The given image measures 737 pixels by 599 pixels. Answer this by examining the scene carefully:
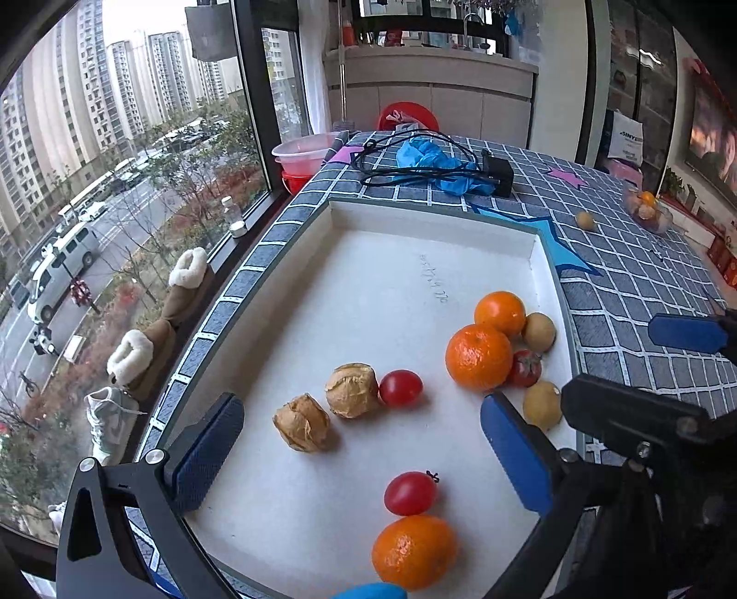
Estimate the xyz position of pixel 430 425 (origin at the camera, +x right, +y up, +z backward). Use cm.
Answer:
(3.8, -6.2, -14.7)

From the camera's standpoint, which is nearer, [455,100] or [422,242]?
[422,242]

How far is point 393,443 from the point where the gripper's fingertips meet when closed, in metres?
0.04

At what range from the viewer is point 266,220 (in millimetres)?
1111

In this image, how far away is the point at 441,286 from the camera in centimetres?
21.7

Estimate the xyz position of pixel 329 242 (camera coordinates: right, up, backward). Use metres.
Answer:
(-0.032, 0.069, -0.266)

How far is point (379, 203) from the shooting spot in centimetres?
25.4

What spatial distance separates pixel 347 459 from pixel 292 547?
0.195 feet

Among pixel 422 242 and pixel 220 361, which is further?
pixel 422 242

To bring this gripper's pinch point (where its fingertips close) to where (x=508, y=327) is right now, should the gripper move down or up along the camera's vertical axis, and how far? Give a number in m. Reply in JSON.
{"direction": "up", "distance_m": 0.027}

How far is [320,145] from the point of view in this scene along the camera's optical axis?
1.14 meters

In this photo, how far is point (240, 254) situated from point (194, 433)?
40.20 inches

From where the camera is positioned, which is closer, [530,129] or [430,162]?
[430,162]

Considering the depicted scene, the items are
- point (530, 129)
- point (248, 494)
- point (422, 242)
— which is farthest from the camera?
point (530, 129)

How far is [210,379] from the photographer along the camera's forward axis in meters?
0.15

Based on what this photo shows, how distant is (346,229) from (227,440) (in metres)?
0.23

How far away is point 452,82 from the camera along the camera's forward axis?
41.89 inches

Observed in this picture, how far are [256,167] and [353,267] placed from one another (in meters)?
1.20

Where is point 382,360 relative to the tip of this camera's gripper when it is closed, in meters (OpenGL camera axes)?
(0.013, 0.006, -0.047)

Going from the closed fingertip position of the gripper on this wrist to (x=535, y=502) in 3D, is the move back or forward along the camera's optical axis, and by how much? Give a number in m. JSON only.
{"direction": "back", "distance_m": 0.076}

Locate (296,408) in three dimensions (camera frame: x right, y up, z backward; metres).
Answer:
(-0.032, -0.046, -0.132)

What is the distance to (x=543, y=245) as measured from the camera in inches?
7.90

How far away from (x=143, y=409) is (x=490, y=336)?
30.92 inches

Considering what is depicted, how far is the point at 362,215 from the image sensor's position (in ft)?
0.87

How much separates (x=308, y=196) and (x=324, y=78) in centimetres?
140.3

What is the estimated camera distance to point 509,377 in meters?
0.15

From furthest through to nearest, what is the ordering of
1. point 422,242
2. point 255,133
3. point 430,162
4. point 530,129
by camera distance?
point 530,129 → point 255,133 → point 430,162 → point 422,242
